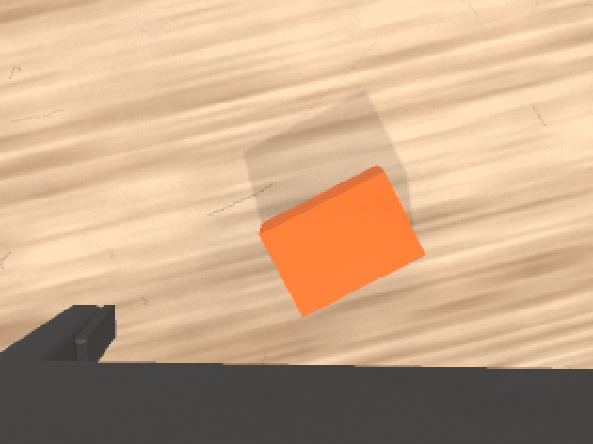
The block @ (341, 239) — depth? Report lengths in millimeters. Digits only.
246

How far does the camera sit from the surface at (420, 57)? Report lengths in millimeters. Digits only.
254

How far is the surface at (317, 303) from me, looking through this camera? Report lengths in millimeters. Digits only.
250

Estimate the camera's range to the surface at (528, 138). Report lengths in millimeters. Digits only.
260

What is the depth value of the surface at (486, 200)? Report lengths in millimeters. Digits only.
264

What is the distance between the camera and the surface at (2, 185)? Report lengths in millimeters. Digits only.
262

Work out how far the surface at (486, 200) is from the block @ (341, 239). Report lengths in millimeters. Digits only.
58

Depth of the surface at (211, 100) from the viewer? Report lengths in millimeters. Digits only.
257

